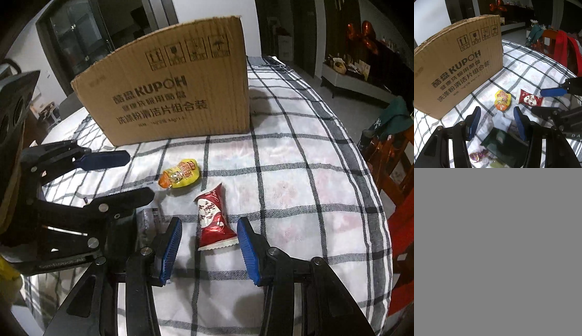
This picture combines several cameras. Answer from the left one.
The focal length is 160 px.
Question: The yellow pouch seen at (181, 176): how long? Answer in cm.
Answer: 4.7 centimetres

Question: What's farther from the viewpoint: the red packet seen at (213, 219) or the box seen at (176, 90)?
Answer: the box

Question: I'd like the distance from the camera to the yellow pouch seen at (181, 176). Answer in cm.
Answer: 16.6 centimetres

